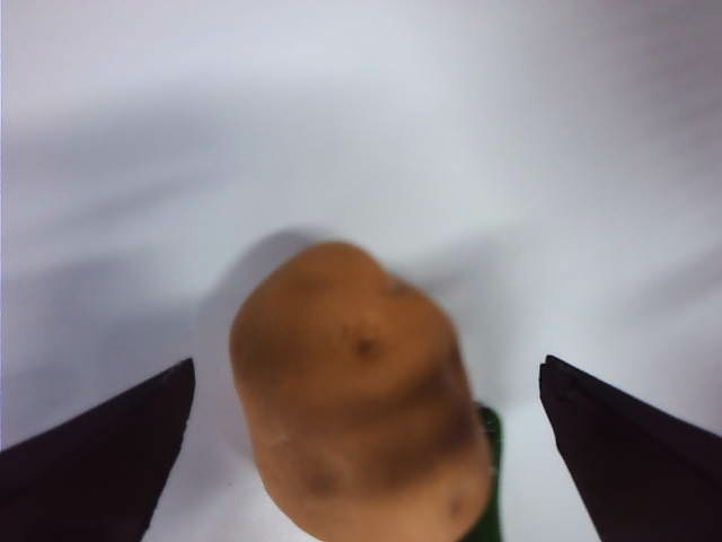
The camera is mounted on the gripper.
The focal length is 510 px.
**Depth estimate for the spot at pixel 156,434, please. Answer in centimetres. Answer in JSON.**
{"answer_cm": 9.4}

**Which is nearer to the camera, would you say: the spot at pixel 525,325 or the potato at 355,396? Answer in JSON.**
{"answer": "potato at 355,396"}

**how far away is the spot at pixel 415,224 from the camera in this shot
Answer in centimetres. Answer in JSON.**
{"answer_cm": 20.6}

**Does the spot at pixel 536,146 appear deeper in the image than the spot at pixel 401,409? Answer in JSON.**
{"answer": true}

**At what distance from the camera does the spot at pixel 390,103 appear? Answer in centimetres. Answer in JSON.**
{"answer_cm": 21.3}

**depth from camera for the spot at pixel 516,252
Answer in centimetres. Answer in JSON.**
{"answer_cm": 21.5}

